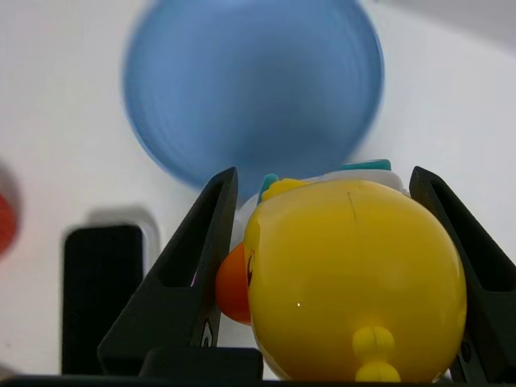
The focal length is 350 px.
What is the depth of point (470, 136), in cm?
28.8
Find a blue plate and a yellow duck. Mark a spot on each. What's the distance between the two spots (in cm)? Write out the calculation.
Blue plate: pixel (252, 79), depth ~ 29.4 cm
Yellow duck: pixel (341, 278), depth ~ 6.8 cm
Gap in the image plane ~ 12.2 cm
Depth gap = 29.4 - 6.8 = 22.6 cm
Total distance = sqrt(gap in the image plane**2 + depth gap**2) = sqrt(12.2**2 + 22.6**2) = 25.7 cm
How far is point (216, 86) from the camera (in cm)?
29.4
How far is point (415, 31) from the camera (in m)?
0.305
